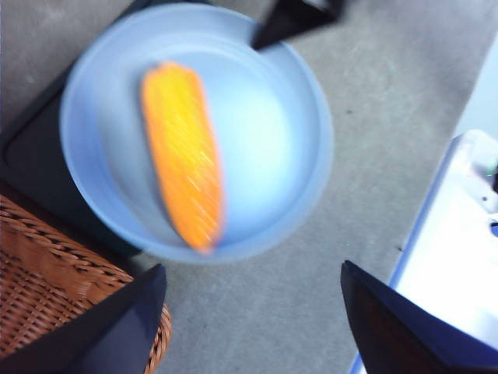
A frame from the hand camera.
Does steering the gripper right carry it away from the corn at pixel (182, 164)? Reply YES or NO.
YES
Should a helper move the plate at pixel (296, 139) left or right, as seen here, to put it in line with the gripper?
Left
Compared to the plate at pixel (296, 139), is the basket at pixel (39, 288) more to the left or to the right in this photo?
Left
